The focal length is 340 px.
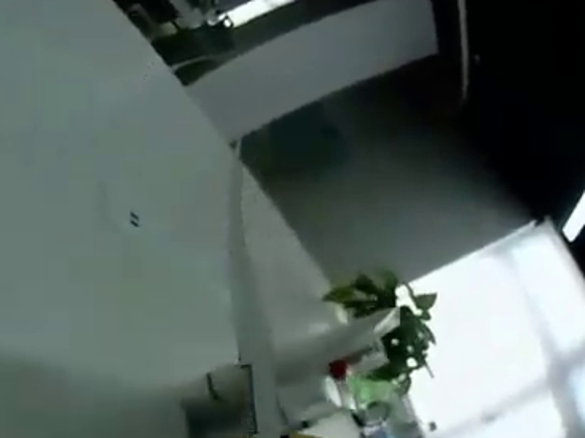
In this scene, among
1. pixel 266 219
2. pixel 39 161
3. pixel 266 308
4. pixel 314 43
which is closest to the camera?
pixel 39 161

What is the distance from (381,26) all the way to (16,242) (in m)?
2.927

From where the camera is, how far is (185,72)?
2436 mm

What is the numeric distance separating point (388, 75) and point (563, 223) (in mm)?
2544

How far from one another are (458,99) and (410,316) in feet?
10.059

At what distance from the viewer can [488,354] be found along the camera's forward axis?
6.520ft

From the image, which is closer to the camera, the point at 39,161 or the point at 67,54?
the point at 39,161

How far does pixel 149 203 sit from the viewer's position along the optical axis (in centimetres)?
35.2

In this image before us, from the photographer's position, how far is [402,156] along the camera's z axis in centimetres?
301.9

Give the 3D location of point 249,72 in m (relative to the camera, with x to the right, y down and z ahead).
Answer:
(-0.318, -1.161, 2.466)

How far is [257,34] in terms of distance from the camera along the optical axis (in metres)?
2.434

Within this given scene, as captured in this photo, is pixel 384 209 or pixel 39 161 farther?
pixel 384 209

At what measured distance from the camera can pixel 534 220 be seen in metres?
2.337

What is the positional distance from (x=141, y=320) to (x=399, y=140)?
3.222m

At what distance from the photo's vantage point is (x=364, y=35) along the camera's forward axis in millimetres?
2453

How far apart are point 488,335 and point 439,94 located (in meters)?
2.536

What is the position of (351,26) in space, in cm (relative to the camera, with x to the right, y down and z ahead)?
(47.2, -156.4, 236.9)

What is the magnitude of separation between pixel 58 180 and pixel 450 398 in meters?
2.480

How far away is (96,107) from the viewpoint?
32.7 cm

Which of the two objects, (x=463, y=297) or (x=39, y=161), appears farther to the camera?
(x=463, y=297)

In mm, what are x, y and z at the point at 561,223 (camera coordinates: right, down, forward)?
(2257, -89, 2186)

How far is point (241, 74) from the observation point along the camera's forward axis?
245.4 centimetres

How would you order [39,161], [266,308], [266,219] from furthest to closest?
[266,219] > [266,308] > [39,161]
